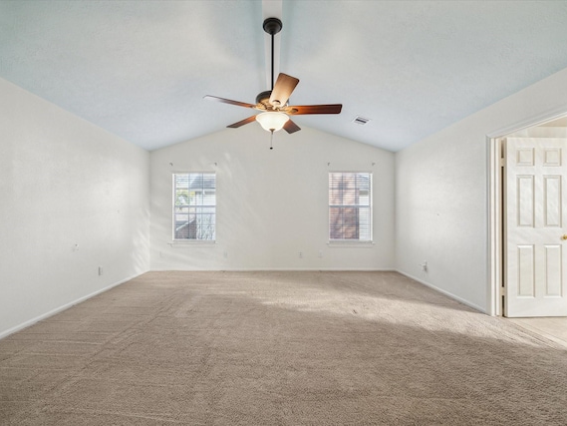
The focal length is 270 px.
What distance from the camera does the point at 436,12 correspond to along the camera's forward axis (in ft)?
6.93

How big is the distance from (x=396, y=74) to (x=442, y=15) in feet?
3.08

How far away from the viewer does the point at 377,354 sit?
7.50ft

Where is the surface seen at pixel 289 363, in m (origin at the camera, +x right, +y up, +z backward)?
(0.05, -1.19, -2.16)

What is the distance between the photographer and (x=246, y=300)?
3.83 m

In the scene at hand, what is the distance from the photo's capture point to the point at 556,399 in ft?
5.49

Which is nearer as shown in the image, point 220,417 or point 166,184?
point 220,417

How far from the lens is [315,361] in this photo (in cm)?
219

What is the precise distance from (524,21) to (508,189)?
1.86m

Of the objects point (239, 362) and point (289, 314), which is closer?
point (239, 362)

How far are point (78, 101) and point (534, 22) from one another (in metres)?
4.61

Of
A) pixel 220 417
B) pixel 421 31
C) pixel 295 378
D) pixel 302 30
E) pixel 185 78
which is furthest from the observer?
pixel 185 78

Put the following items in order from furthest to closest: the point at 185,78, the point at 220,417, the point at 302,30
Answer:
1. the point at 185,78
2. the point at 302,30
3. the point at 220,417

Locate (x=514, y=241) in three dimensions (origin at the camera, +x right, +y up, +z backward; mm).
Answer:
(2739, -343, -3119)

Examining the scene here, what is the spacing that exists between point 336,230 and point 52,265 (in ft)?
15.2

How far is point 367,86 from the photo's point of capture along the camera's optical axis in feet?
11.4

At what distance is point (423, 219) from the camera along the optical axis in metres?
4.70

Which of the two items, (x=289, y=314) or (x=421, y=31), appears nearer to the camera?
(x=421, y=31)

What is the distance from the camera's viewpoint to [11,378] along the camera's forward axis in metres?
2.02

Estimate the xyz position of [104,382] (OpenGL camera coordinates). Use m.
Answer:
(-1.24, -1.18, -1.95)

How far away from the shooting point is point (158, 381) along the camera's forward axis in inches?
76.7

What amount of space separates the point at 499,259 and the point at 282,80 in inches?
126

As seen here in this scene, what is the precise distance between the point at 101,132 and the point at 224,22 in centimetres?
288
